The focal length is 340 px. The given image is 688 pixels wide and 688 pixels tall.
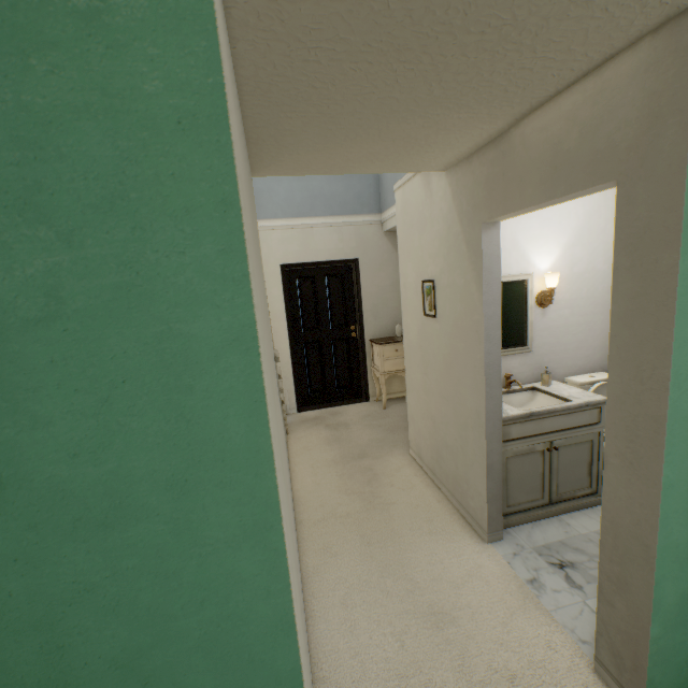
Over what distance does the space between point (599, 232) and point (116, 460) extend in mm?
3554

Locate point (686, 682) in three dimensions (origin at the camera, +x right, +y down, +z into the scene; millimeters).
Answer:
(1379, 1362, 1386)

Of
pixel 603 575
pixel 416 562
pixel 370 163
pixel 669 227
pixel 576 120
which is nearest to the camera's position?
pixel 669 227

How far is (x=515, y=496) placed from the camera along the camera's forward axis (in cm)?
247

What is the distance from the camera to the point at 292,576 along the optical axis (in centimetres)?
81

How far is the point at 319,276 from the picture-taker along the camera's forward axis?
5035mm

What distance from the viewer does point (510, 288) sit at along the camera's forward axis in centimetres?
276

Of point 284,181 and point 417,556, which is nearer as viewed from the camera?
point 417,556

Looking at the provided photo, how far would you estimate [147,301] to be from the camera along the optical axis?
543 millimetres

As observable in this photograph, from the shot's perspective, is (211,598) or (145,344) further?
(211,598)

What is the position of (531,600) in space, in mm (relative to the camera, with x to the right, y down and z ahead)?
(1048, 1432, 1922)

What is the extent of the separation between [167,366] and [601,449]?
10.1 feet

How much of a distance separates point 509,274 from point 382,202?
267 cm

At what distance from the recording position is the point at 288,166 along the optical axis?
6.35ft

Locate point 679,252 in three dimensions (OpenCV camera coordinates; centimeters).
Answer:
(103, -28, 105)

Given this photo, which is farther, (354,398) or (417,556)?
(354,398)

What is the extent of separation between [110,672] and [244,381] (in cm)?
59

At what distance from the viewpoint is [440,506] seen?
2764mm

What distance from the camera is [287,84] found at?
1159mm

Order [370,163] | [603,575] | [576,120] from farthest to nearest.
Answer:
[370,163] > [603,575] > [576,120]

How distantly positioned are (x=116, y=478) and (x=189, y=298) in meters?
0.33

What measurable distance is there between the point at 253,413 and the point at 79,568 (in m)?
0.39

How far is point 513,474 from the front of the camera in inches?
96.0
